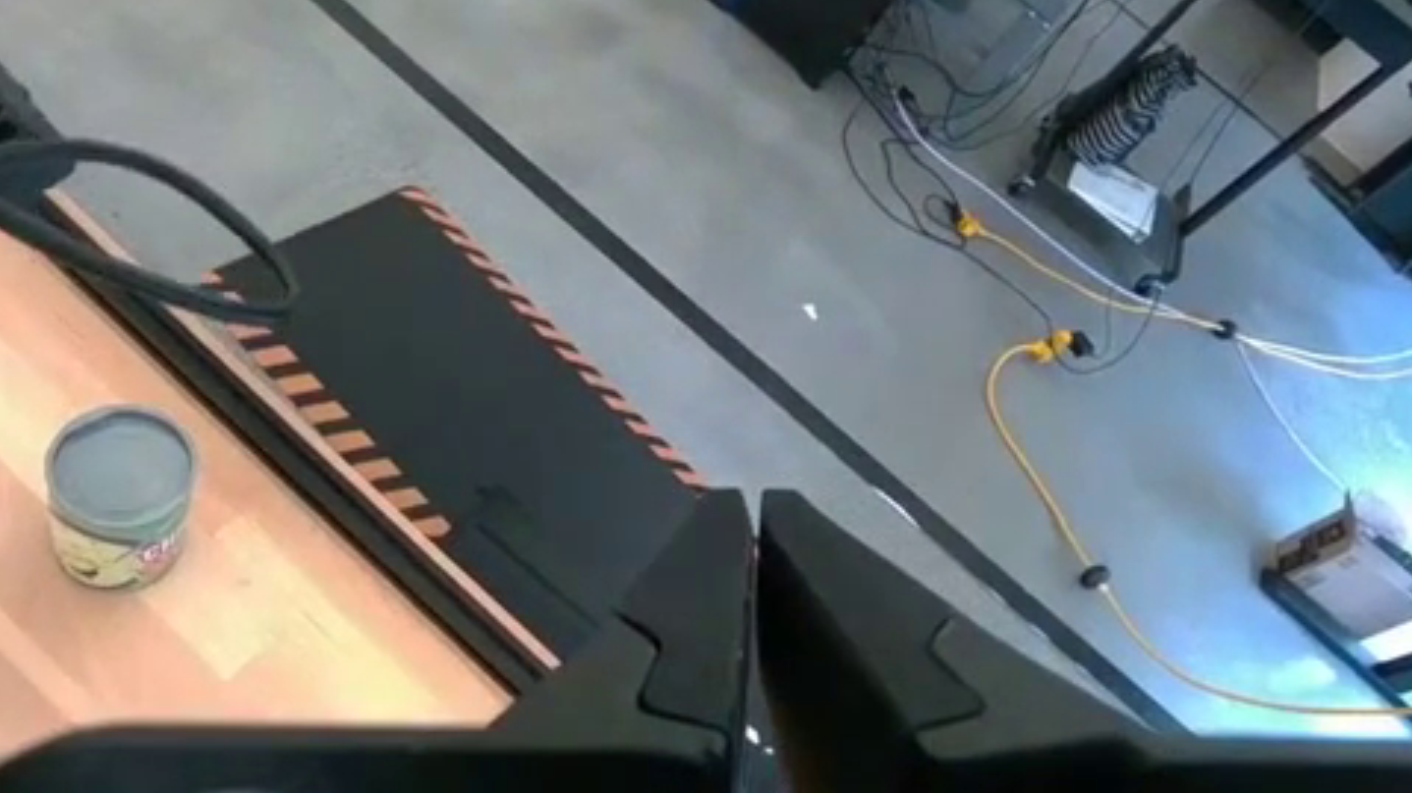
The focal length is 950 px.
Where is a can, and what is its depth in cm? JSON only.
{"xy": [122, 458], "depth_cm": 44.9}
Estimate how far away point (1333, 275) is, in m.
3.75
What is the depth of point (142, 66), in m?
1.73
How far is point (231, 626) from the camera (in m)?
0.50
